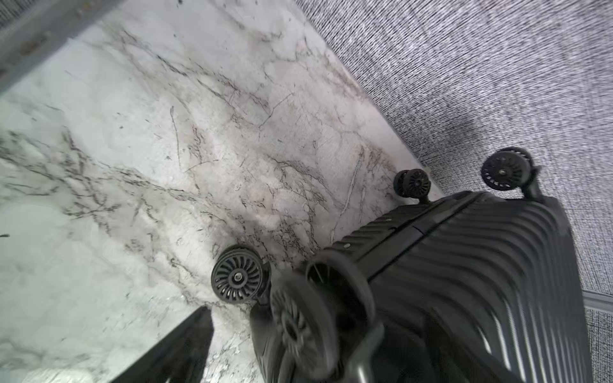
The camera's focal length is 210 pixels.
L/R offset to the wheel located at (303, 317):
Left 5mm
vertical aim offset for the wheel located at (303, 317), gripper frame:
Down 15mm
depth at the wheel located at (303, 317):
111mm
